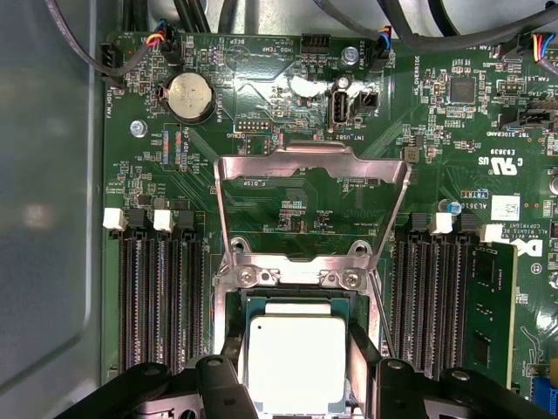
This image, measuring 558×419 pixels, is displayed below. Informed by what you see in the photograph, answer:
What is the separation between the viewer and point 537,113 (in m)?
0.148

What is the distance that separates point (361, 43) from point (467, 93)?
0.054 m

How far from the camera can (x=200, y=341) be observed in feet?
0.521

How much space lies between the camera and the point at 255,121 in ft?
0.515

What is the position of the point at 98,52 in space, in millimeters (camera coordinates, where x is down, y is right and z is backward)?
(-71, -78, -150)

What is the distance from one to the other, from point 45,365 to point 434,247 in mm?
163

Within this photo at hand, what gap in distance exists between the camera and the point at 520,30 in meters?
0.146

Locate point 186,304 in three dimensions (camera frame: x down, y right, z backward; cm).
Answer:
(4.0, -4.2, -15.8)

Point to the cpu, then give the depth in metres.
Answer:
[296,361], 0.148 metres

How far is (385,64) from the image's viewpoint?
5.90 inches

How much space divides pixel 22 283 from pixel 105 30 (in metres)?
0.115

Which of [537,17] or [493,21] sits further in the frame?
[493,21]

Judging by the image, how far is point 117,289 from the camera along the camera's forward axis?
0.158 m

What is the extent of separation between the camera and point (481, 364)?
0.143 meters

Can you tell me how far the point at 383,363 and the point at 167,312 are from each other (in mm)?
97

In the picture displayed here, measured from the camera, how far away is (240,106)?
15.7 cm
